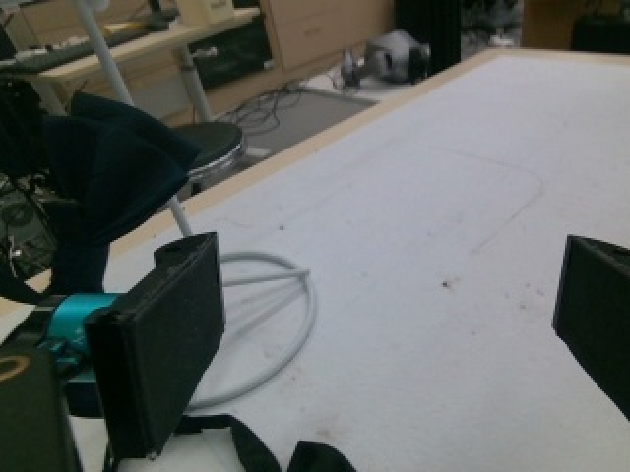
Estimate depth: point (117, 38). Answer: Approximately 1.41 m.
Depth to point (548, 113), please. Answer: Approximately 0.47 m.
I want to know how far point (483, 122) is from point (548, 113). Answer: Approximately 0.07 m.
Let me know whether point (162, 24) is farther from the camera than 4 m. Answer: No.
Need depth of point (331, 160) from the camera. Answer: Approximately 0.47 m.
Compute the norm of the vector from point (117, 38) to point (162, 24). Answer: Approximately 0.18 m.
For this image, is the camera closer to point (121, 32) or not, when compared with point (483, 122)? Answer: No.
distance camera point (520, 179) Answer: Approximately 0.37 m.
